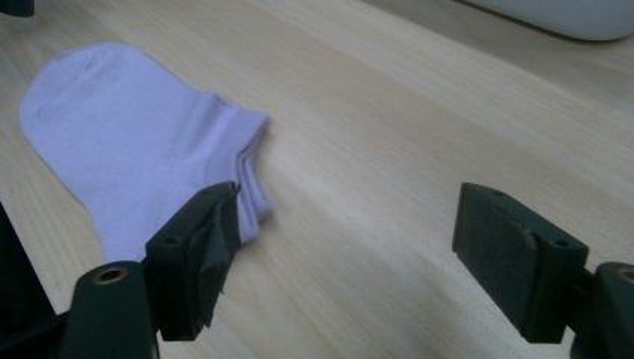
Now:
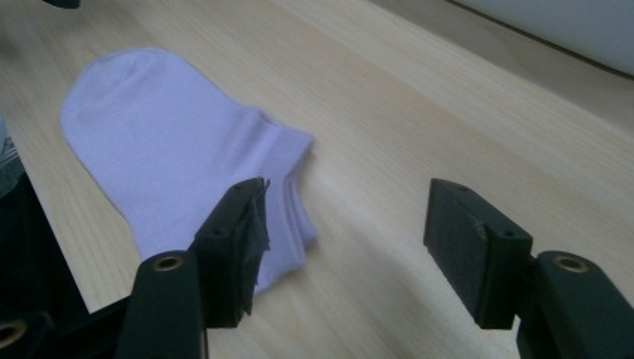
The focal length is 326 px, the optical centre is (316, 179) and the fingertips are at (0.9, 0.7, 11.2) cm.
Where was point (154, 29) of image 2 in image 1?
[114, 26]
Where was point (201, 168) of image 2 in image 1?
[158, 153]
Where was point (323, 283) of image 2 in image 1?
[280, 254]
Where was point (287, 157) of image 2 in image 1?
[241, 135]
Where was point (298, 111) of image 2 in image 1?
[254, 93]
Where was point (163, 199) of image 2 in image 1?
[122, 185]
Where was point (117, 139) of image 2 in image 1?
[76, 132]
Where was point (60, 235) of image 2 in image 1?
[20, 229]
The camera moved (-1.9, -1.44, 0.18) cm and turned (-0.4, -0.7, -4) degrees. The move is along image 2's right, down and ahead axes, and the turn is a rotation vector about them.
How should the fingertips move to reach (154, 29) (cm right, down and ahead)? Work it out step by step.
In image 1: (114, 26)
Lens distortion: small
With the camera's turn undone = (114, 26) rotated by (0.4, 0.7, 4) degrees = (130, 11)
Parallax in x = 130 - 154 = -24 px
Pixels from centre = 130 - 316 = -186 px
Depth = (focal length · move right - pixels from centre · move ahead) / parallax = (326 · (-1.9) - (-186) · 0.18) / (-24) = (-619.4 - (-33.48)) / (-24) = -585.92 / (-24) = 24.4 cm
Right of the camera = (x - centre x) · depth / focal length = (154 - 316) · 24.4 / 326 = -12.1 cm
Down from the camera = (y - centre y) · depth / focal length = (29 - 179) · 24.4 / 326 = -11.2 cm
Offset = (right, down, depth) - fingertips = (-12.1, -11.2, 24.4) - (0.9, 0.7, 11.2) = (-13.0, -11.9, 13.2) cm
Between the fingers? no
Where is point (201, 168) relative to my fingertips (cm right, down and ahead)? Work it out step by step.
In image 1: (158, 153)
Lens distortion: small
With the camera's turn undone = (158, 153) rotated by (0.4, 0.7, 4) degrees = (165, 140)
Parallax in x = 165 - 201 = -36 px
Pixels from centre = 165 - 316 = -151 px
Depth = (focal length · move right - pixels from centre · move ahead) / parallax = (326 · (-1.9) - (-151) · 0.18) / (-36) = (-619.4 - (-27.18)) / (-36) = -592.22 / (-36) = 16.5 cm
Right of the camera = (x - centre x) · depth / focal length = (201 - 316) · 16.5 / 326 = -5.8 cm
Down from the camera = (y - centre y) · depth / focal length = (168 - 179) · 16.5 / 326 = -0.6 cm
Offset = (right, down, depth) - fingertips = (-5.8, -0.6, 16.5) - (0.9, 0.7, 11.2) = (-6.7, -1.3, 5.3) cm
Between the fingers? no
